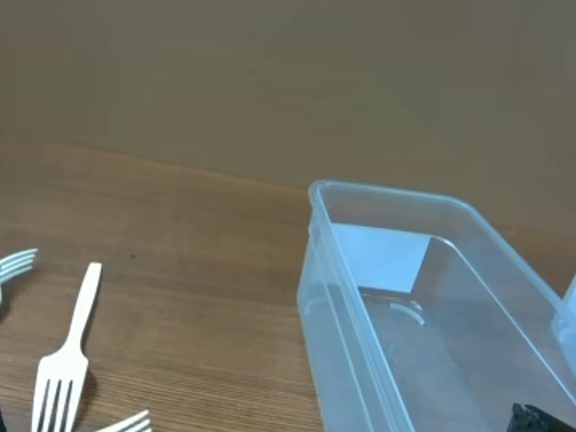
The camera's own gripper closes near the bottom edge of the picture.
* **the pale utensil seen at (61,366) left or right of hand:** left
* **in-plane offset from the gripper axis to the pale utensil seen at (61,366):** left 119 millimeters, down 133 millimeters
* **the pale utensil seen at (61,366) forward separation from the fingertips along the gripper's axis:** 180 millimeters
